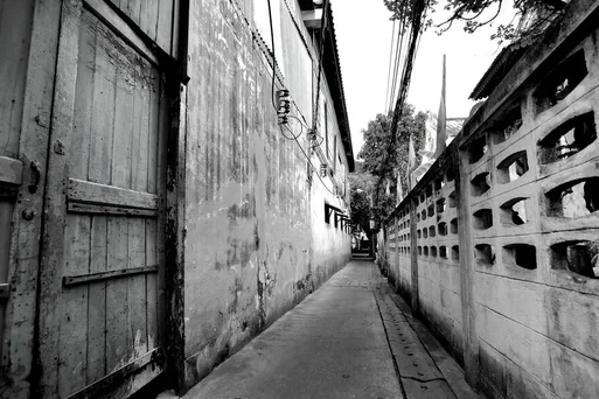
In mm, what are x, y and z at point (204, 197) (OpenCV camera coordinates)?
(-926, -17, 3097)

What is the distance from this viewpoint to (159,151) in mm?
2702

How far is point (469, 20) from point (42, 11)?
14.2 ft

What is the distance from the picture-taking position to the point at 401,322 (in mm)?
4864

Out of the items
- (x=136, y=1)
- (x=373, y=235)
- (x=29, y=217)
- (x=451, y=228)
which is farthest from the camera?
(x=373, y=235)

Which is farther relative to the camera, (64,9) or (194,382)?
(194,382)

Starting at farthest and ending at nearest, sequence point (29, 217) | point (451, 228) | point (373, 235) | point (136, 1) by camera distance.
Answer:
1. point (373, 235)
2. point (451, 228)
3. point (136, 1)
4. point (29, 217)

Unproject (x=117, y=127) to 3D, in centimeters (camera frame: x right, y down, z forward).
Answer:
(-130, -51, 228)

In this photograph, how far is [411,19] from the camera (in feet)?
14.9

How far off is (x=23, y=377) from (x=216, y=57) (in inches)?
123

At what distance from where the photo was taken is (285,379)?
2830mm

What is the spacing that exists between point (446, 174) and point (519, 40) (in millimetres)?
2010

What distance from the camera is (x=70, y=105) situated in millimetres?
1850

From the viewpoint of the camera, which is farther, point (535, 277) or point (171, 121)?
point (171, 121)

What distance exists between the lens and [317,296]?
748 cm

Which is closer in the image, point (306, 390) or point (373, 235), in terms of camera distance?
point (306, 390)

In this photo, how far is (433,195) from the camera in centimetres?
426

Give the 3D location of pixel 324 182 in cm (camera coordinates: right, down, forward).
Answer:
(91, -61, 1113)

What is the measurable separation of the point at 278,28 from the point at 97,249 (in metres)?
5.65

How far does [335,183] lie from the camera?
48.7 feet

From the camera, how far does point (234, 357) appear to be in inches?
135

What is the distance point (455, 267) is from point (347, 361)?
1529mm

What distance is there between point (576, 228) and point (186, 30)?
10.8 ft
